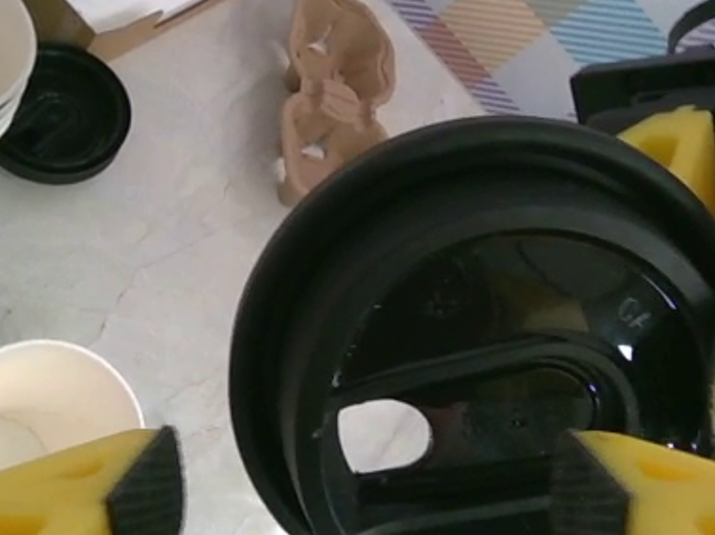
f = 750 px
Q1. Scanning the gripper right-to-left across the camera view, does it line up with the black lid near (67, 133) after or before crossing where it is now?
1) after
2) before
A1. 1)

Q2. Coming at the black lid from the side opposite the gripper: is that from the left or right in the image?
1) left
2) right
A2. 1)

